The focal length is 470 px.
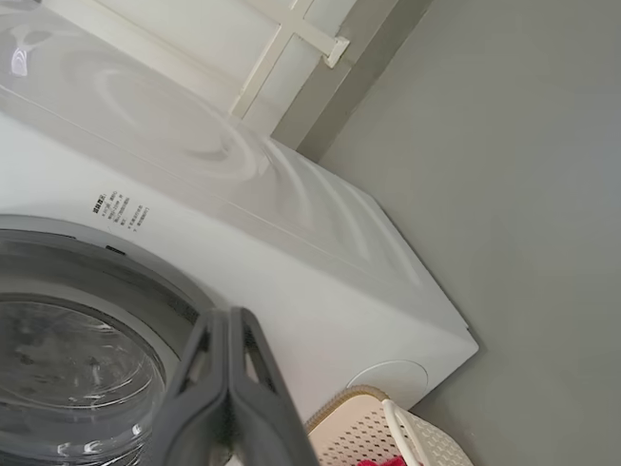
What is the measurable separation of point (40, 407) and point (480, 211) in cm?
72.2

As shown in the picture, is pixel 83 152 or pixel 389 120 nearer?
pixel 83 152

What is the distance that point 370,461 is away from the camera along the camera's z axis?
0.61 m

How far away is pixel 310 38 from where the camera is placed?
1355 millimetres

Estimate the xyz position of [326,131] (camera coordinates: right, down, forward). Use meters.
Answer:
(0.034, -0.270, 1.330)

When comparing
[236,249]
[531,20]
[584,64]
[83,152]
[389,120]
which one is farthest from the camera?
[389,120]

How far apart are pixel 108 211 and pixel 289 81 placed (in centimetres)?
111.5

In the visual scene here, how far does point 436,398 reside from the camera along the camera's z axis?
26.37 inches

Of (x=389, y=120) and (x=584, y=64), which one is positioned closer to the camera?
(x=584, y=64)

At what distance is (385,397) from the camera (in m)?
0.53

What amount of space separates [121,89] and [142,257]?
0.31 metres

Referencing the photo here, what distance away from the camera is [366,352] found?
1.909 ft

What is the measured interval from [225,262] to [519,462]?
397 millimetres

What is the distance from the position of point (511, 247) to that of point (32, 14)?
31.43 inches

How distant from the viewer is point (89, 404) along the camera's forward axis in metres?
0.59

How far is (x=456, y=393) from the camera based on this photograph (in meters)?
0.66

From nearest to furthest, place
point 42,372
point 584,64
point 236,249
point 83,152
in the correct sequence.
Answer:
point 83,152 → point 236,249 → point 42,372 → point 584,64

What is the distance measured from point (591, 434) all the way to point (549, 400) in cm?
5.5

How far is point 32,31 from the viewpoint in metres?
0.61

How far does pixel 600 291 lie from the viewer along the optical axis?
0.58 meters

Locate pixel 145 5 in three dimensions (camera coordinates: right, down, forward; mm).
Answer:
(-451, -625, 1276)

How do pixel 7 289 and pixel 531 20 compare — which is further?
pixel 531 20

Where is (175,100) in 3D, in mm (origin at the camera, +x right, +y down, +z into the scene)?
(-225, -220, 768)
